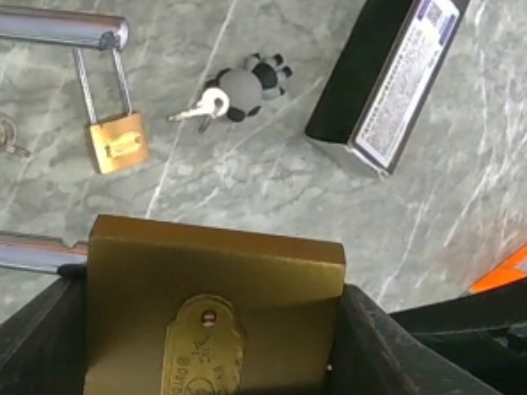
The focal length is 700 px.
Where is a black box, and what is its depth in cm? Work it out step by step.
Pixel: (380, 82)
Endpoints: (360, 11), (445, 51)
Size in pixels = sqrt((445 - 360)^2 + (51 - 11)^2) = 94 px
Real size ≈ 6.2 cm
Distance from the camera = focal length * real size / size in pixels = 700 * 6.2 / 94 = 46.2 cm
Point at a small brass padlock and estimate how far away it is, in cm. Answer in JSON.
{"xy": [119, 146], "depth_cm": 36.0}
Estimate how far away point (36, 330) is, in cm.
10.8
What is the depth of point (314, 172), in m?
0.464
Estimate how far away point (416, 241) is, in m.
0.543
